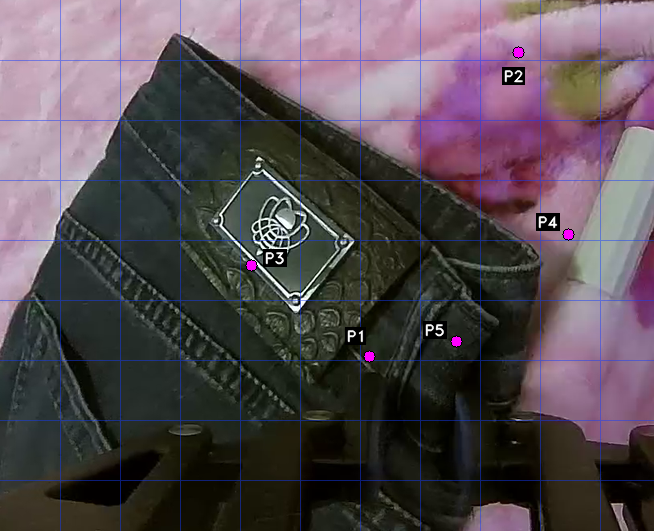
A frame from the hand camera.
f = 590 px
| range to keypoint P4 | 14.5 centimeters |
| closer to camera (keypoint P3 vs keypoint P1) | Keypoint P1 |
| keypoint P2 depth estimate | 15.8 centimeters |
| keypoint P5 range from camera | 13.2 centimeters |
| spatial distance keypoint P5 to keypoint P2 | 8.8 centimeters |
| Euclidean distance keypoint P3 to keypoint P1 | 5.6 centimeters |
